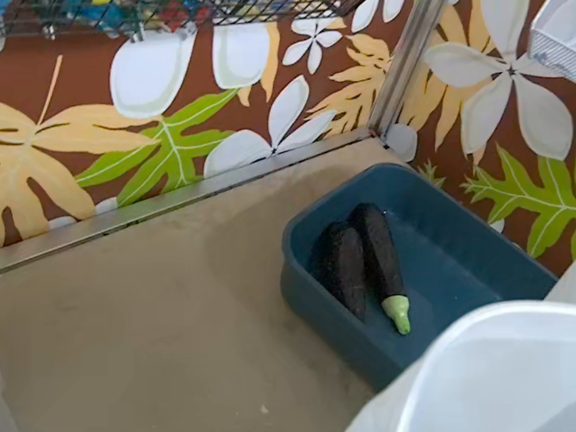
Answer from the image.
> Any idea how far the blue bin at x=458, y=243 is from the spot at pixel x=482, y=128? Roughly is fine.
around 22 cm
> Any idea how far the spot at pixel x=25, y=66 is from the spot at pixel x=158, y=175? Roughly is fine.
around 20 cm
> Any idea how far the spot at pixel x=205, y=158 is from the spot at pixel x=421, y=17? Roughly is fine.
around 37 cm
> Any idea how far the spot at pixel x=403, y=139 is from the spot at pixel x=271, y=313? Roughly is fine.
around 45 cm
